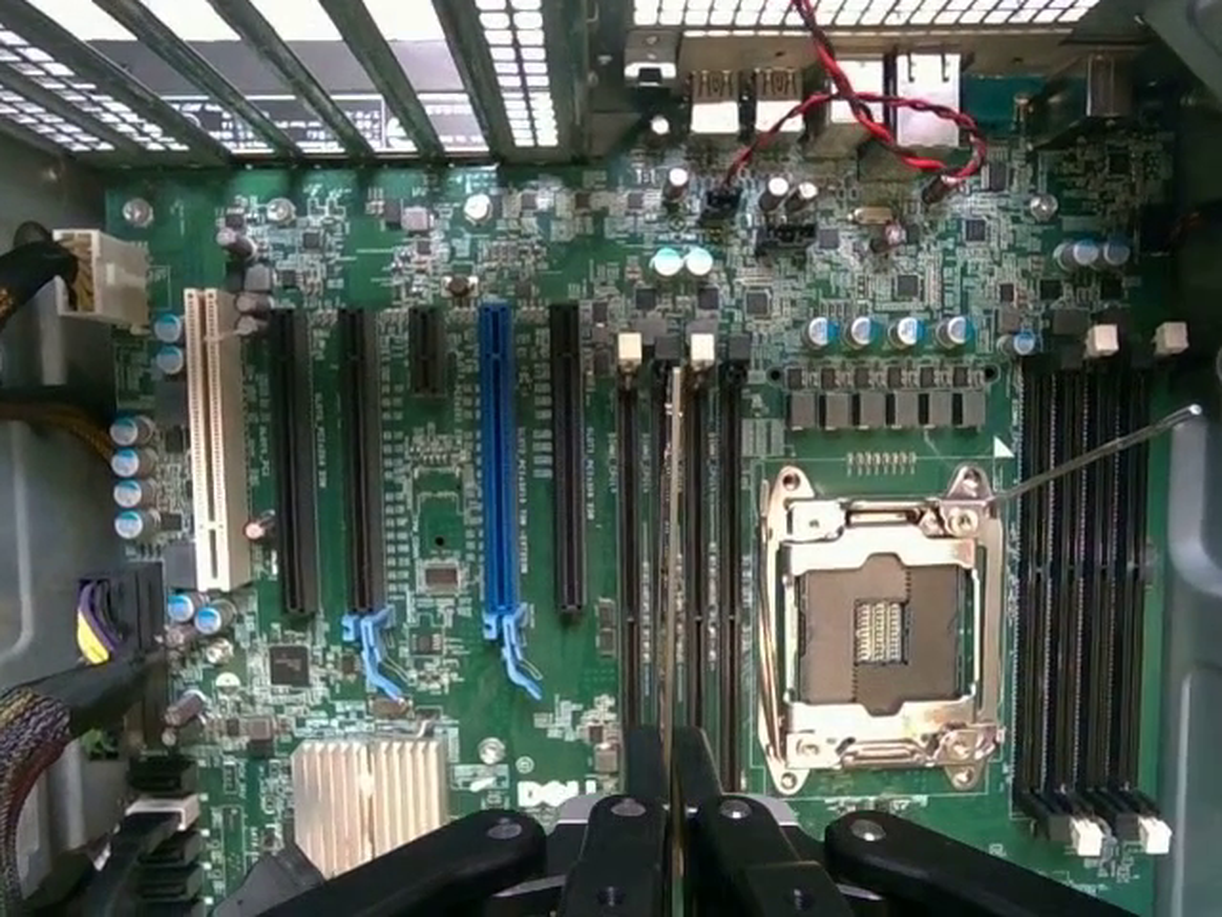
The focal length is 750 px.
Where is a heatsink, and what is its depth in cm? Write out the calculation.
Position in the image: (365, 795)
Opposite edges: (295, 808), (447, 799)
Size in the image = √((447 - 295)² + (808 - 799)²) = 152 px
True size ≈ 4.6 cm
Depth = focal length · true size / size in the image = 750 · 4.6 / 152 = 22.7 cm
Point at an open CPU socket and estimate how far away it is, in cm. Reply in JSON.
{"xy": [883, 631], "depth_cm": 23.5}
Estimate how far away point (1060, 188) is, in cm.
22.9
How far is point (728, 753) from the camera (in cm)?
23.5
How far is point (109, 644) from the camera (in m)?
0.19
